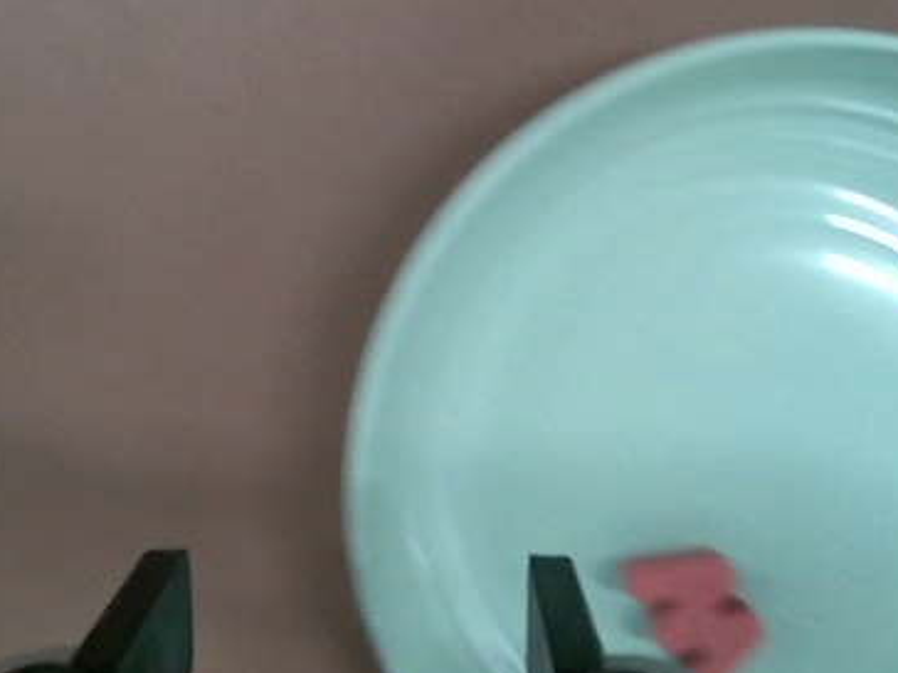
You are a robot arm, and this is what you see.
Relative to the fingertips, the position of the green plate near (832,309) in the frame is higher.
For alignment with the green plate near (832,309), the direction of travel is right.
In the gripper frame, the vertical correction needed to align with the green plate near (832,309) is 1.6 inches up.
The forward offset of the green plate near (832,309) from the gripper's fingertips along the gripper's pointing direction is 2.4 inches.
